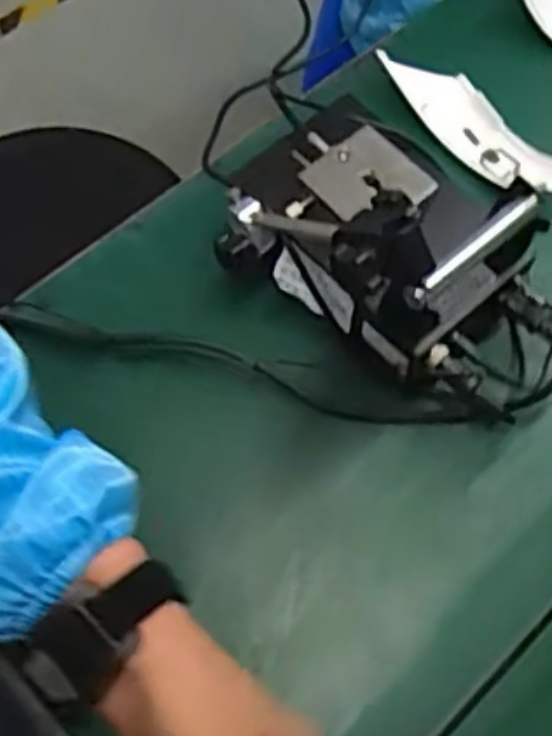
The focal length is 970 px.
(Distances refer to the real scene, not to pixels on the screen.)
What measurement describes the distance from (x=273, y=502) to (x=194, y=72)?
1.30 meters

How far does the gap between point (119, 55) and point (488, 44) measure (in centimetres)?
112.8

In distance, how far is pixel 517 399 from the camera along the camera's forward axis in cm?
61.8

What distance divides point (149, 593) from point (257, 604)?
0.18m

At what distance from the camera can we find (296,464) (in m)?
0.64

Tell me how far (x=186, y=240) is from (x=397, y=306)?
0.19m

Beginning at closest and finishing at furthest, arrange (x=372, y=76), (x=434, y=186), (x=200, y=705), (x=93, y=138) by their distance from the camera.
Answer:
(x=200, y=705) < (x=434, y=186) < (x=372, y=76) < (x=93, y=138)

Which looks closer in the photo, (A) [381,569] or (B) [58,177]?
(A) [381,569]

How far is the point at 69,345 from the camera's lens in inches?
25.76

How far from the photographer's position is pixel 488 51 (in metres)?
0.82

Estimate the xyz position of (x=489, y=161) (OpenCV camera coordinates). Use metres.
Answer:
(0.165, -0.158, 0.731)

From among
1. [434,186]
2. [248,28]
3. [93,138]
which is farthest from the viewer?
[248,28]

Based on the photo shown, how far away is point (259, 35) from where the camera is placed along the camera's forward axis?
68.88 inches

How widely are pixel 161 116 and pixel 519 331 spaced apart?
1201 mm

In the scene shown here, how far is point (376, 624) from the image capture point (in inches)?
23.24

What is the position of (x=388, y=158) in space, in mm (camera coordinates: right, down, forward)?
(73, -135, 615)

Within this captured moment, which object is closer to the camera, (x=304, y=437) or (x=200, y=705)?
(x=200, y=705)

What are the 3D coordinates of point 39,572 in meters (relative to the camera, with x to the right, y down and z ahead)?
(-0.097, 0.083, 0.413)

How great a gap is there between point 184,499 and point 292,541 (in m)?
0.07

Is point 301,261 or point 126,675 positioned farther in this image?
point 301,261

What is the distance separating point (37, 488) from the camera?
41.2 cm

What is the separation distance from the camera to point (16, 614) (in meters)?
0.42

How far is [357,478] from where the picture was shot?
63.2 centimetres
